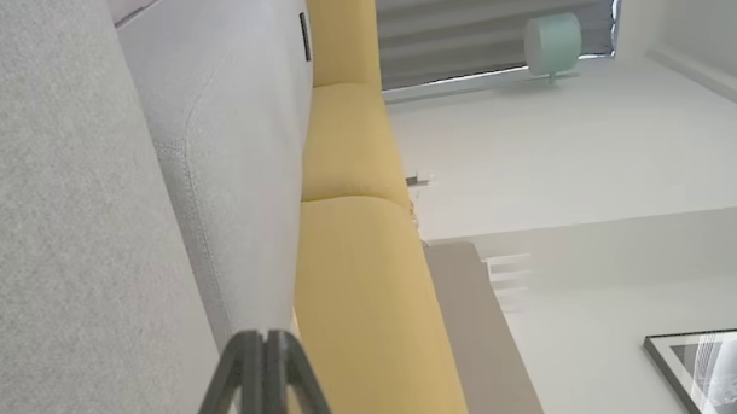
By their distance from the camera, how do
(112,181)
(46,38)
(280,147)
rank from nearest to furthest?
(46,38)
(112,181)
(280,147)

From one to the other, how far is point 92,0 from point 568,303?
7.030 ft

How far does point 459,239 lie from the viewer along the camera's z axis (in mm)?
2166

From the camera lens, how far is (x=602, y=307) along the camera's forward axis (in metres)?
2.194

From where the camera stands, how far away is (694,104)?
312.8 centimetres

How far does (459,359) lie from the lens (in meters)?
1.588

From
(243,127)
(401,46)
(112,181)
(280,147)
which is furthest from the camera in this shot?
(401,46)

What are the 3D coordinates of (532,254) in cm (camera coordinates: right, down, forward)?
(56.8, 17.4, 222.1)

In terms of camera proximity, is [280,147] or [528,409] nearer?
[280,147]

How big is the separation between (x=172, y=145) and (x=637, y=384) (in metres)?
1.686

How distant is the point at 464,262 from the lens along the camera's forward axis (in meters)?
2.025

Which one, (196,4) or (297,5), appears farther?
(297,5)

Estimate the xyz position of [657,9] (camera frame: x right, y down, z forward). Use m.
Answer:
(1.630, -1.116, 3.886)

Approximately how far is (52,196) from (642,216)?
2.223m

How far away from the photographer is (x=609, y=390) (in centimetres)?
182.5

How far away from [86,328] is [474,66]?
3915mm

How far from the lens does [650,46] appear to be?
396.7cm

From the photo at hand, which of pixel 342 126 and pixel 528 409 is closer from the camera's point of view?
pixel 528 409

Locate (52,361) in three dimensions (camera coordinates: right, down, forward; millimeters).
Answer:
(-122, 59, 206)

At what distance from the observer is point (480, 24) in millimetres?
3869

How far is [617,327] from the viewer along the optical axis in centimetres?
208.9

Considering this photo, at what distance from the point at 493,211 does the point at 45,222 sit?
7.194ft

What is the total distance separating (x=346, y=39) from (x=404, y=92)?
1013 mm
